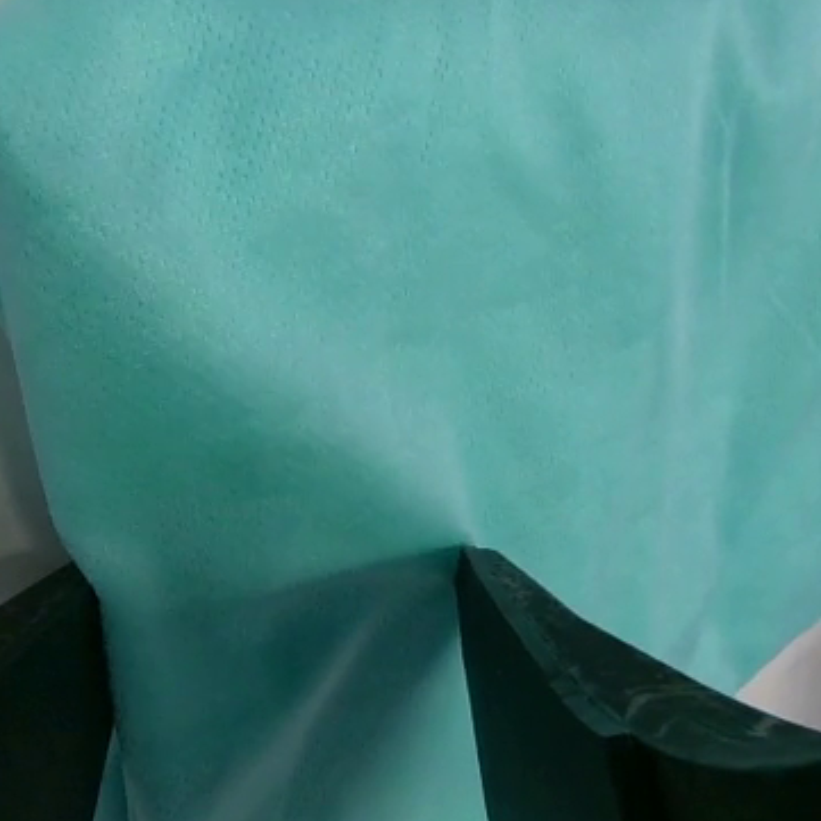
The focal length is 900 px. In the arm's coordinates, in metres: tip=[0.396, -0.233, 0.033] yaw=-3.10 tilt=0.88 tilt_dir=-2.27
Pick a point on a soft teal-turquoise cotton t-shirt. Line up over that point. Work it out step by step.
Soft teal-turquoise cotton t-shirt: pixel (387, 244)
Where the gripper would land: (289, 568)
Gap right in the picture ~ 0.010 m
Gap up in the picture ~ 0.053 m
Picture right, in the arm's axes = (cos(yaw), sin(yaw)) = (cos(-3.10), sin(-3.10)) = (-0.999, -0.042)
Picture up, in the arm's axes = (-sin(yaw), cos(yaw)) = (0.042, -0.999)
Move = gap right * picture right + gap up * picture up = 0.010 * (-0.999, -0.042) + 0.053 * (0.042, -0.999) = (-0.008, -0.053) m
Target = tip + move = (0.396, -0.233) + (-0.008, -0.053) = (0.388, -0.286) m
Distance to move = sqrt((-0.008)**2 + (-0.053)**2) = 0.054 m
Lined up before the move (within 0.02 m)? 0.054 >= 0.02, so no
